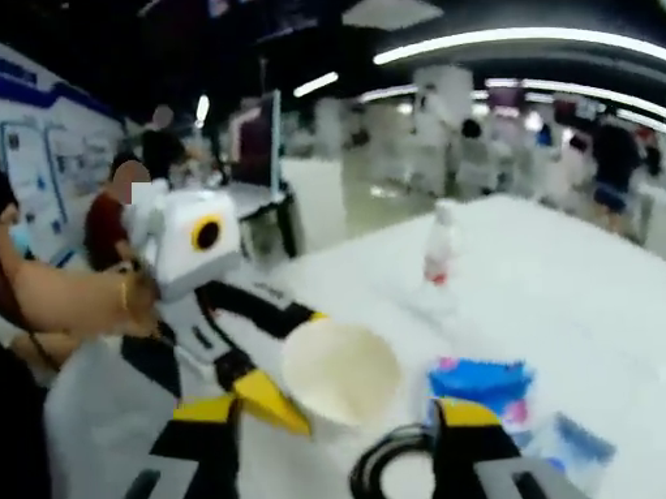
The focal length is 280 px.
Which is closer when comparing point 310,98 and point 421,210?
point 421,210

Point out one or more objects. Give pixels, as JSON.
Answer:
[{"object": "black cable coil", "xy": [395, 478]}]

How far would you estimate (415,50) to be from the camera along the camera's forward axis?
3.46 meters

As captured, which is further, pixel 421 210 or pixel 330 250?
pixel 421 210

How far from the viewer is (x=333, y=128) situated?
4802mm

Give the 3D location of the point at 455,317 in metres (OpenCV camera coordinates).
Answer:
(0.193, 0.103, 0.395)

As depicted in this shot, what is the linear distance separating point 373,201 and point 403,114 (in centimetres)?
196.3

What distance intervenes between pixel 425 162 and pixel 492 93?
1.35 metres

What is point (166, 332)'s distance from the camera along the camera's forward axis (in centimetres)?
16.0

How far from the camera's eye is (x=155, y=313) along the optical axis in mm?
165

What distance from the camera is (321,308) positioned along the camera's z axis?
467 millimetres

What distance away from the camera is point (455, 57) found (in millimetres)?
3261

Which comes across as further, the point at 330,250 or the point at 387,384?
the point at 330,250

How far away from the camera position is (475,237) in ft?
2.12

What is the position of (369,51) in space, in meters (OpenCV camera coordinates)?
(0.610, -3.401, 3.812)

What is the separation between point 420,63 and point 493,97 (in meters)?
1.63

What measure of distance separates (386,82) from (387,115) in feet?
2.07

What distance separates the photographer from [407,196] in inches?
133.65
